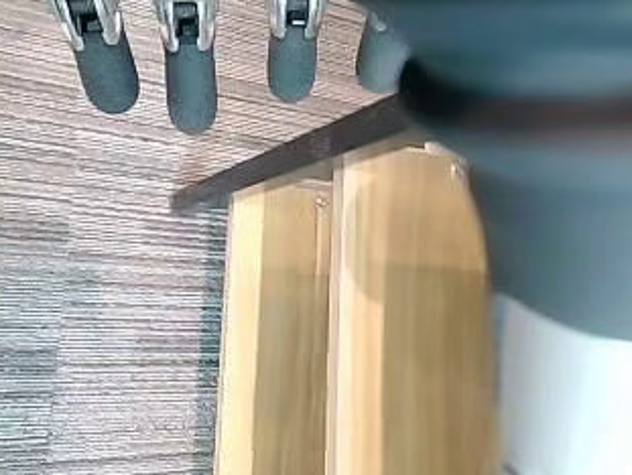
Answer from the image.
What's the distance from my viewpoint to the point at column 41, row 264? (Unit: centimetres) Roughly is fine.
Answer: Maybe 52 centimetres.
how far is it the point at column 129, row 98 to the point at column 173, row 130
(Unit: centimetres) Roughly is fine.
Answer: Estimated: 45 centimetres.
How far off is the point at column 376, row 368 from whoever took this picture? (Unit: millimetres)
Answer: 363 millimetres.
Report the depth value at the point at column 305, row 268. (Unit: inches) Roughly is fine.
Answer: Approximately 21 inches.
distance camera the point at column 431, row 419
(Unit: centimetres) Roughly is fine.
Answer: Close to 37 centimetres.
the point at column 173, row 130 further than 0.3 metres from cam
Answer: yes
